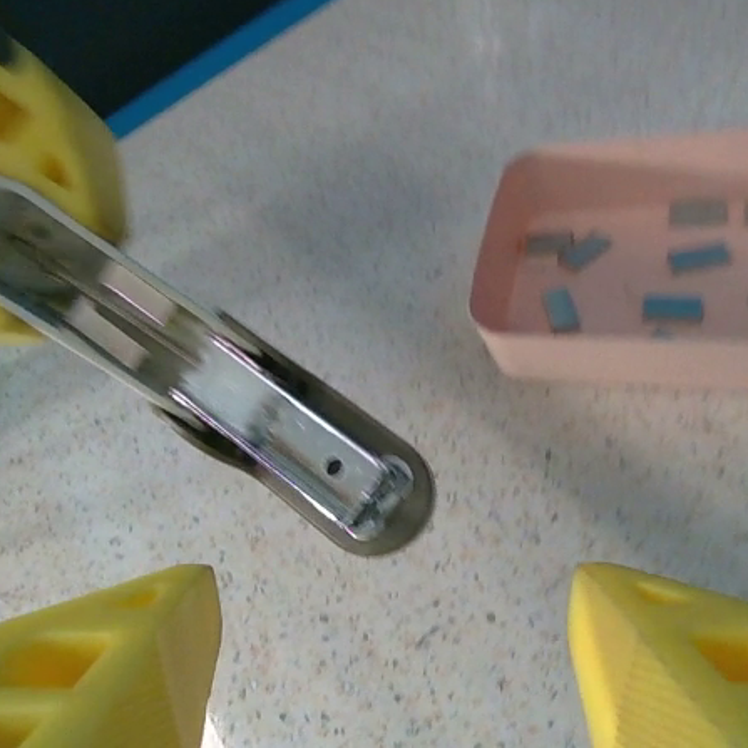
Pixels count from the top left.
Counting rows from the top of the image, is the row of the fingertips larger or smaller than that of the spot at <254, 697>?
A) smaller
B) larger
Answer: A
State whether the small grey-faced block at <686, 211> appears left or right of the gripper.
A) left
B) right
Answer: B
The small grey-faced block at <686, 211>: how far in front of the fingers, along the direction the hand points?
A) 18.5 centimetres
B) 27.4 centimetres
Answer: B
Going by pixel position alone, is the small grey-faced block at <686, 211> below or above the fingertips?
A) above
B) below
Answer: A
